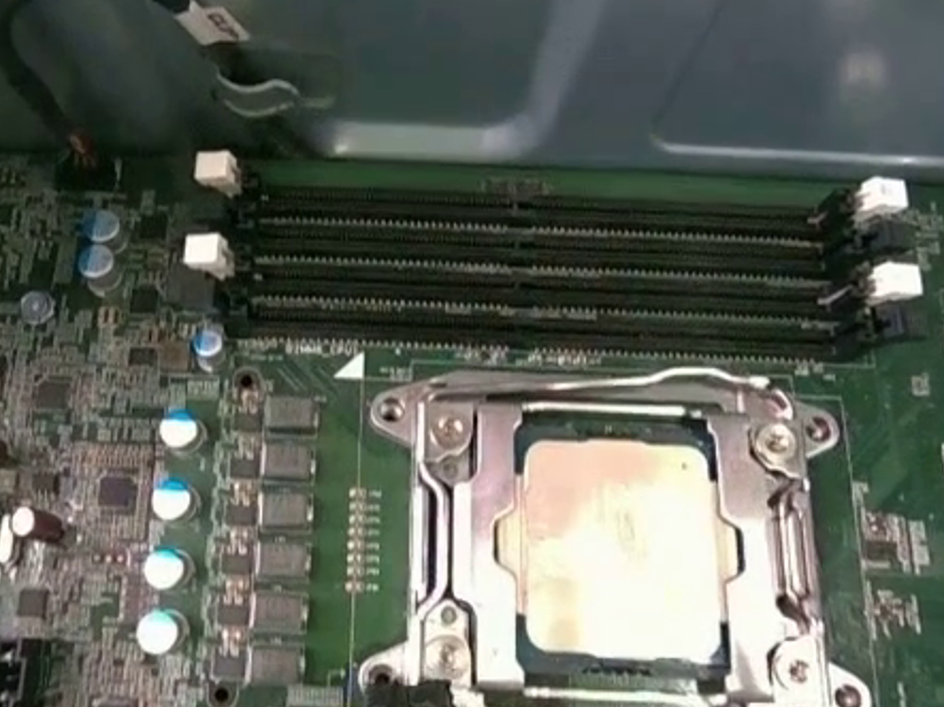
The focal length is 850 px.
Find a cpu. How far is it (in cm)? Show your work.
Position in the image: (614, 539)
Endpoints: (494, 545), (722, 553)
Span in pixels = √((722 − 494)² + (553 − 545)²) = 228 px
Actual span ≈ 4.6 cm
Distance from the camera = focal length × actual span / span in pixels = 850 × 4.6 / 228 = 17.1 cm
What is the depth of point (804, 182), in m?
0.20
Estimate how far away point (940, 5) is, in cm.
15.1
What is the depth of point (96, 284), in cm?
19.1
